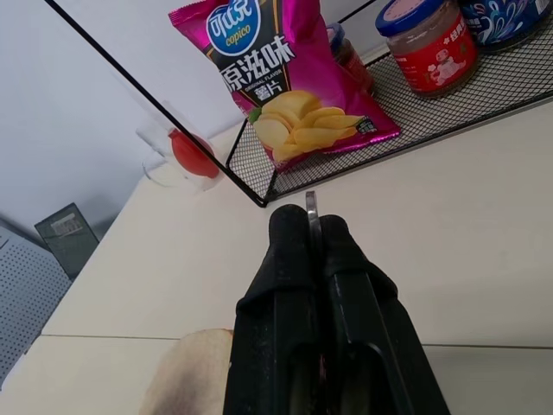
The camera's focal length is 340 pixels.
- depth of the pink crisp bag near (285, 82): 11.1 inches
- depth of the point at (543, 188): 7.7 inches
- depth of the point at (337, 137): 12.4 inches
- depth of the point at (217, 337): 10.8 inches
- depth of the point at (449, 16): 10.2 inches
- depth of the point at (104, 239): 27.8 inches
